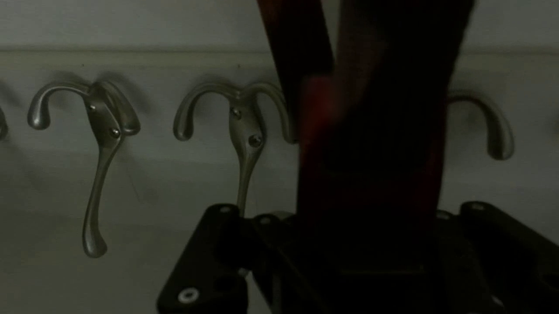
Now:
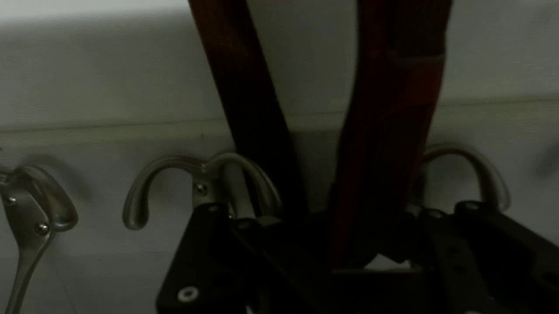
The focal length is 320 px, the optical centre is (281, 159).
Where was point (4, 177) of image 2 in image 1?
[86, 88]
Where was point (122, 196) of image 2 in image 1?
[174, 113]
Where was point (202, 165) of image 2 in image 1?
[237, 92]
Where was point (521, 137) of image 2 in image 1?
[545, 91]
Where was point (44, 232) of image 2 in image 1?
[116, 135]
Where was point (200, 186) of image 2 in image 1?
[235, 111]
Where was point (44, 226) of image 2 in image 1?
[116, 131]
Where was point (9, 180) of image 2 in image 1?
[90, 91]
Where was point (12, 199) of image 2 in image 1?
[92, 106]
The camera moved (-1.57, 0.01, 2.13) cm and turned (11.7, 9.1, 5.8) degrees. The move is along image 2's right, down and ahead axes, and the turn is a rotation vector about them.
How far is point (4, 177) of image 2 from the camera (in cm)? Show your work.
Same point in image 1: (86, 88)
Lens distortion: small
Corrected for the turn = (86, 88) rotated by (-11.7, -9.1, -5.8) degrees = (9, 175)
Parallax in x = 9 - 4 = 5 px, too small to triangulate
Depth by eye ≈ 15.0 cm
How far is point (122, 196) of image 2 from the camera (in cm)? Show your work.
Same point in image 1: (174, 113)
Lens distortion: small
Corrected for the turn = (174, 113) rotated by (-11.7, -9.1, -5.8) degrees = (113, 192)
Parallax in x = 113 - 122 = -9 px, too small to triangulate
Depth by eye ≈ 15.7 cm
